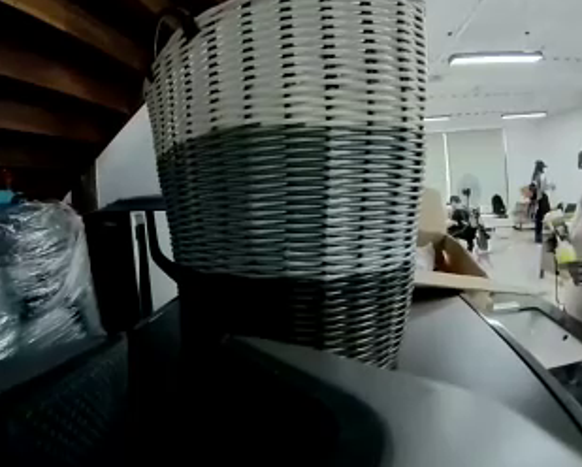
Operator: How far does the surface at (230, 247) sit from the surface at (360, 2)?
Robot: 27 cm.
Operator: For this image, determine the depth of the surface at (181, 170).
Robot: 31 cm.
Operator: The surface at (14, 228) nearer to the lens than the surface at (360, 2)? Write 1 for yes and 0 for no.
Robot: 0
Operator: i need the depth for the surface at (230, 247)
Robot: 30 cm.
